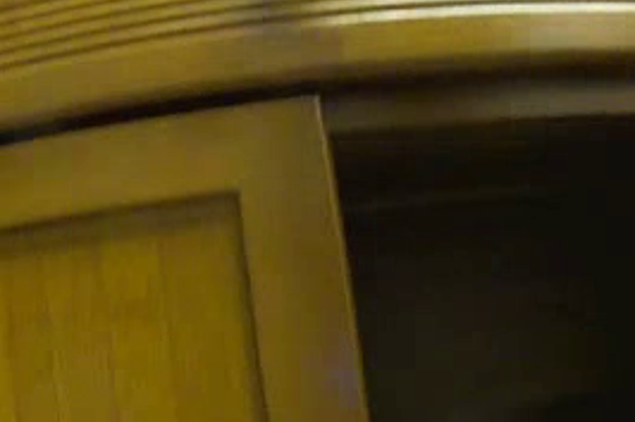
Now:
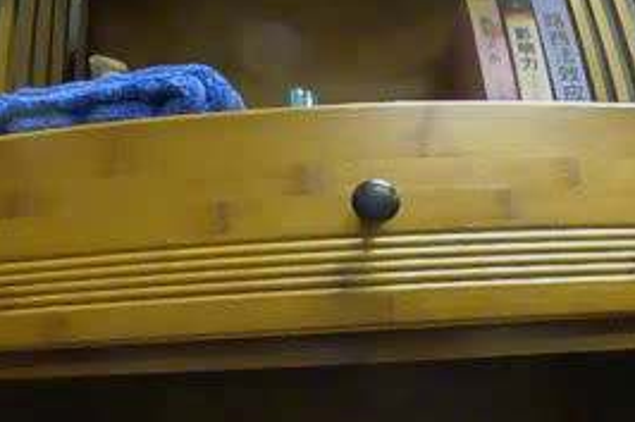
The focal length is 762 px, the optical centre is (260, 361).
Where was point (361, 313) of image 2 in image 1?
[292, 56]
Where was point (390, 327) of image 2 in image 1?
[340, 76]
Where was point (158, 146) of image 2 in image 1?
out of view
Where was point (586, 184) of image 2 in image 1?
out of view
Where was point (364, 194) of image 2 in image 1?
out of view
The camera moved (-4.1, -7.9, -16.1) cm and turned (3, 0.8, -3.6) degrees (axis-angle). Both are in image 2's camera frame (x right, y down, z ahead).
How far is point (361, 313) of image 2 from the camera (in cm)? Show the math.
Match in image 1: (292, 56)
Lens distortion: too large to triangulate
Depth: about 42.3 cm
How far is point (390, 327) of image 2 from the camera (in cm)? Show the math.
Match in image 1: (340, 76)
Lens distortion: too large to triangulate
Depth: about 42.5 cm
